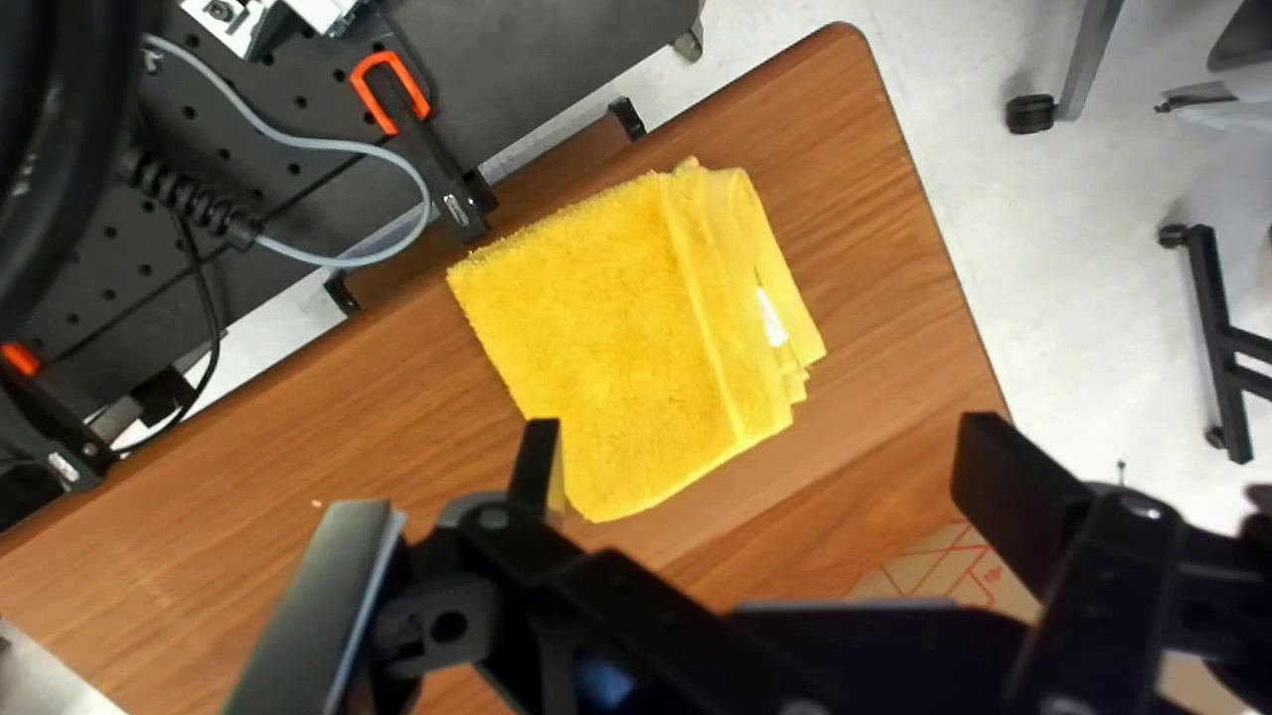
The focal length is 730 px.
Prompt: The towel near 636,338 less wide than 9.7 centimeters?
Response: Nope.

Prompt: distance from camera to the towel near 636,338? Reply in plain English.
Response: Looking through the camera, the towel near 636,338 is about 414 millimeters away.

